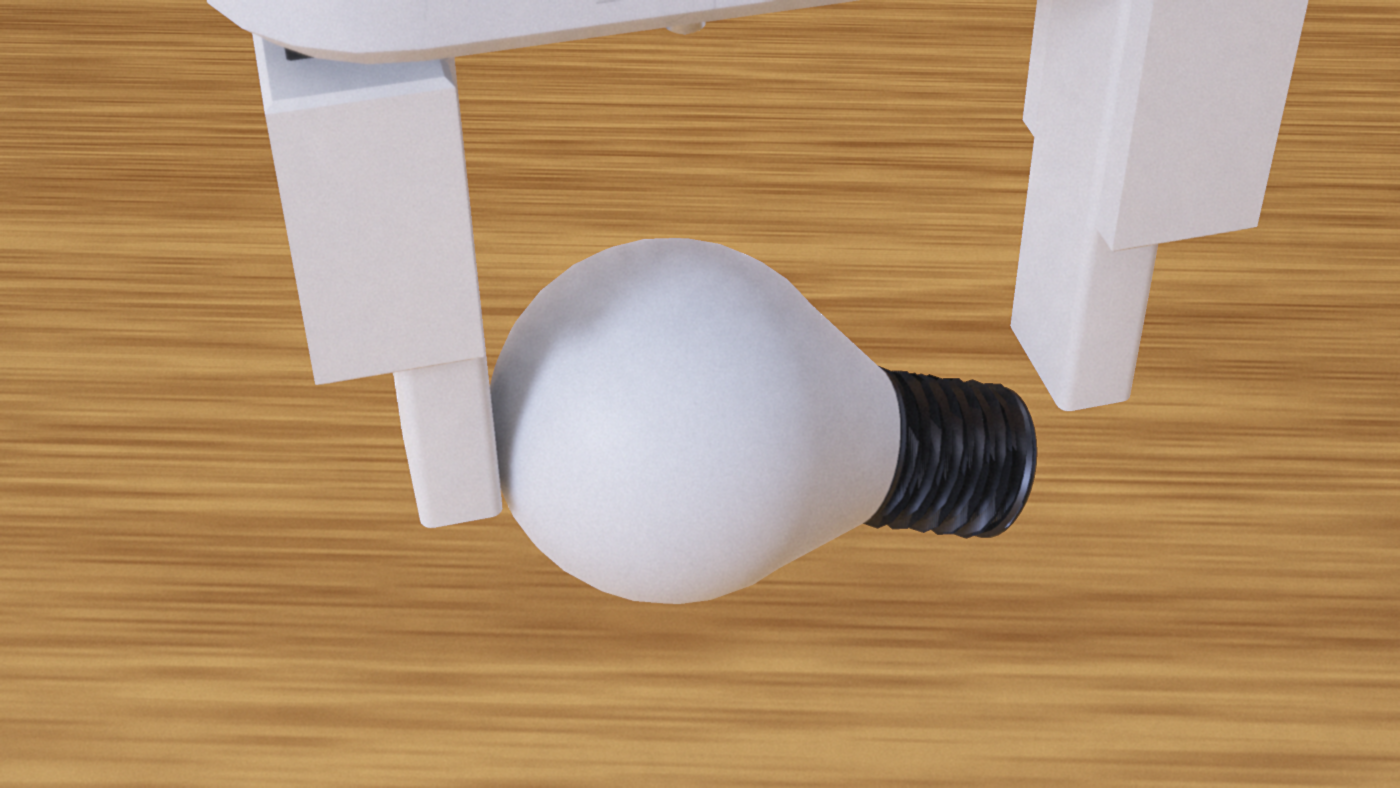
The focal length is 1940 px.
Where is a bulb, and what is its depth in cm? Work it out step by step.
Pixel: (728, 428)
Edge pixels: (720, 244), (790, 561)
Span in the image = √((790 − 720)² + (561 − 244)²) = 325 px
Actual span ≈ 4.7 cm
Distance = focal length × actual span ÷ span in the image = 1940 × 4.7 ÷ 325 = 28.1 cm
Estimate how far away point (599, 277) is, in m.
0.278
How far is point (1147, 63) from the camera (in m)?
0.250
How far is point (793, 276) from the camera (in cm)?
53.4
